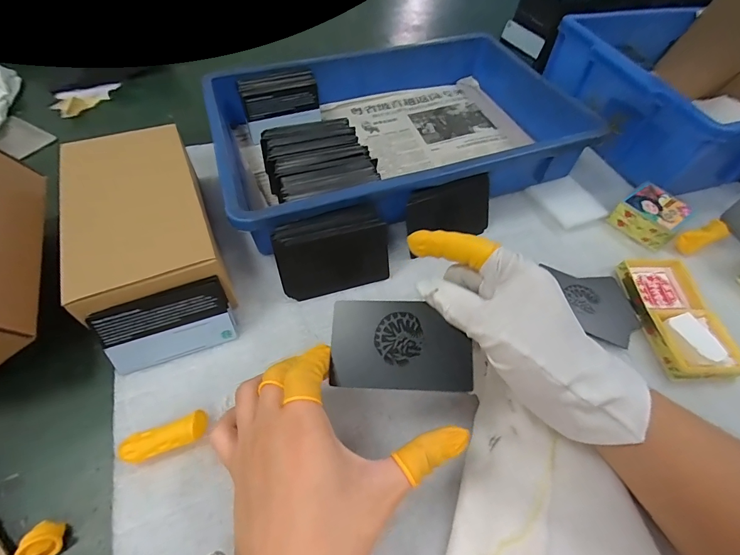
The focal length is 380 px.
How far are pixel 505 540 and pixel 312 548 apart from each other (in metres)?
0.13

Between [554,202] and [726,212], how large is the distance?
0.18 m

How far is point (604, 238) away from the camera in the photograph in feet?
1.26

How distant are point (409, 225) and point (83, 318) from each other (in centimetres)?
25.6

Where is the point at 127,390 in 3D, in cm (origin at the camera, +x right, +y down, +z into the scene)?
(-17.6, 8.2, 27.6)

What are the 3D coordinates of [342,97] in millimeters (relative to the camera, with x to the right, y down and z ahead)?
(-36, -236, 496)

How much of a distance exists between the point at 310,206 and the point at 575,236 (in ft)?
0.86

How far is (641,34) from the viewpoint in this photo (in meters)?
0.54

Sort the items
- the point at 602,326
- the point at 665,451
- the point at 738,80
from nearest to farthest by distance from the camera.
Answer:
the point at 665,451, the point at 602,326, the point at 738,80

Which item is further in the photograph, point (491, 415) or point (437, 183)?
point (437, 183)

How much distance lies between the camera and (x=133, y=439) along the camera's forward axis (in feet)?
0.79

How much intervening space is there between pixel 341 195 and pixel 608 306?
24.9 centimetres

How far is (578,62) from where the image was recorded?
0.44m

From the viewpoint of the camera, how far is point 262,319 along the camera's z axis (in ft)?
1.03

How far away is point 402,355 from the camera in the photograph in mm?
229

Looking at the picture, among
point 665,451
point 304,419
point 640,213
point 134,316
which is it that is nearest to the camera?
point 304,419

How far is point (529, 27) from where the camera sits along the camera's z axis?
21.80 inches

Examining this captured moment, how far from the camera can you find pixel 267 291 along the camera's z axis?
1.083 feet

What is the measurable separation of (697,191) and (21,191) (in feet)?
2.18

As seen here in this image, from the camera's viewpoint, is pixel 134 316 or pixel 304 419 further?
pixel 134 316

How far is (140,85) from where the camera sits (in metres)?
0.51

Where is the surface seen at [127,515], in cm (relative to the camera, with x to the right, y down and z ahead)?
(-14.6, 14.4, 22.8)

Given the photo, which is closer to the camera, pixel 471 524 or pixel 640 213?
pixel 471 524
